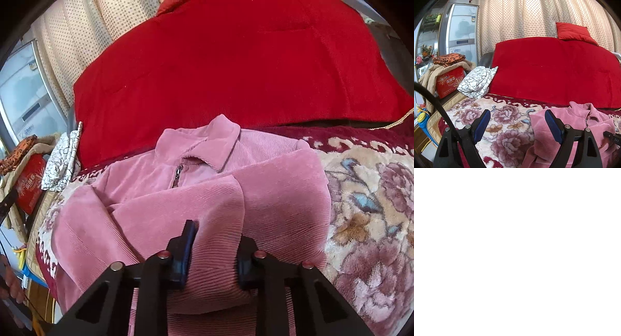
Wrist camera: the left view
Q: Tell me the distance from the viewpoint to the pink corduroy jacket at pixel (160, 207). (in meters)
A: Around 0.147 m.
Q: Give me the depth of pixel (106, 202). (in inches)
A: Approximately 9.9 in.
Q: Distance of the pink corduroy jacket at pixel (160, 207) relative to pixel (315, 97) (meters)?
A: Looks like 0.359 m.
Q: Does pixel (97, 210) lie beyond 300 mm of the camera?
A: No.
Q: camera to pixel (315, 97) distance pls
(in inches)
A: 9.8 in from the camera.
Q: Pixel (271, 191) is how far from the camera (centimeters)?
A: Its depth is about 12.5 cm.
